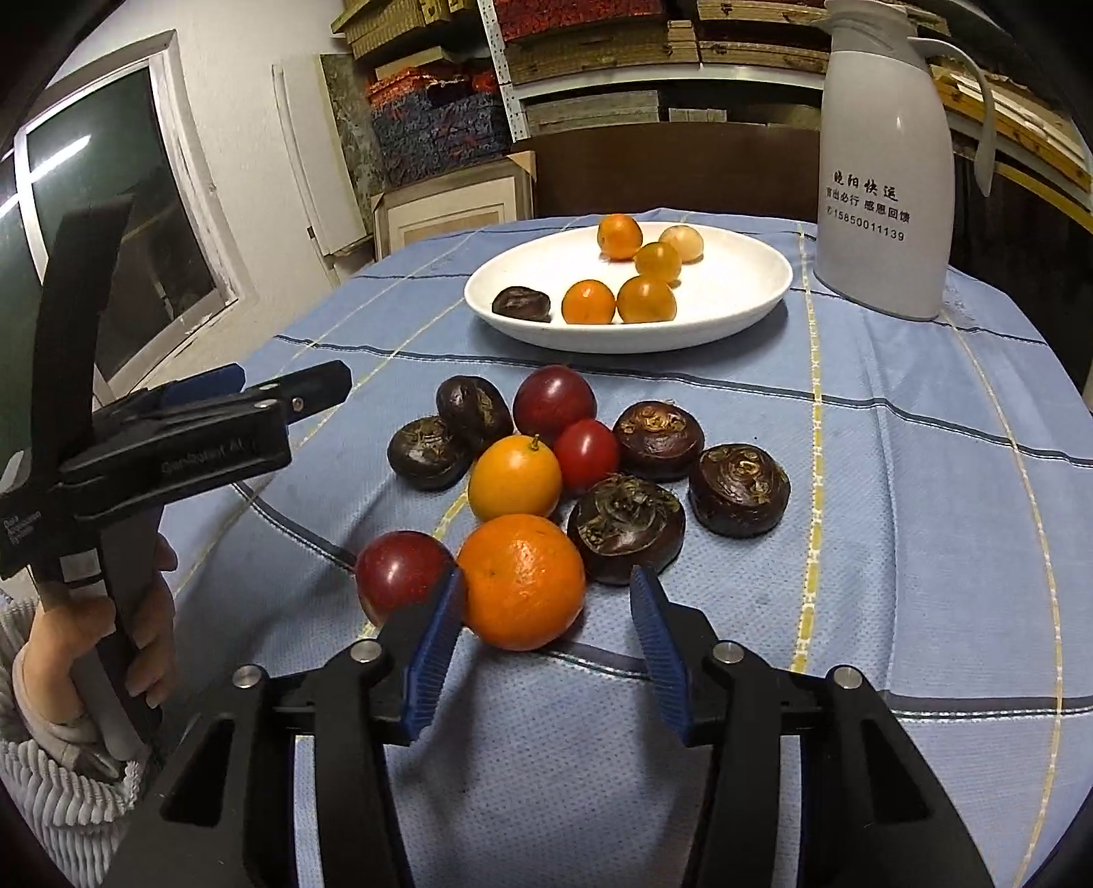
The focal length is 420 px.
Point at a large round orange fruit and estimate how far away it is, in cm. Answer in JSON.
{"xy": [521, 568], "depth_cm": 12.2}
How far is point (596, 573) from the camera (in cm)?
14.4
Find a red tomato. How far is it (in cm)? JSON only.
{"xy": [586, 451], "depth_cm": 17.0}
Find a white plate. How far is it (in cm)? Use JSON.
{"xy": [742, 275], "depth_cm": 30.1}
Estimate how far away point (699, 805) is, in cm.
8.9
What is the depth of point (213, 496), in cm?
24.9
